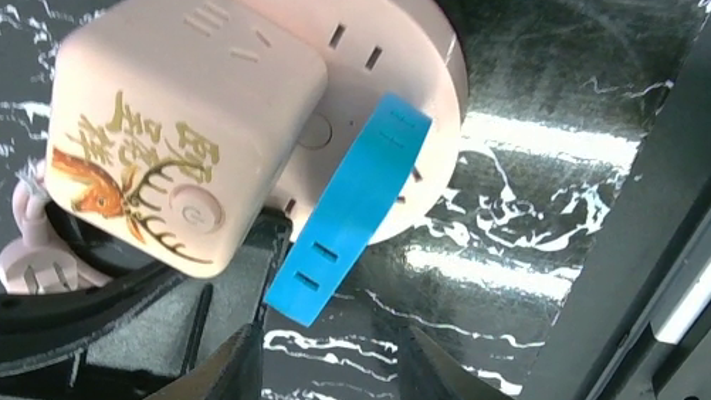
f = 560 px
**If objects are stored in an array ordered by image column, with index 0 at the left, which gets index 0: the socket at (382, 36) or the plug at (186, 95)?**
The plug.

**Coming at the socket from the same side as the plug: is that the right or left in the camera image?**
Left.

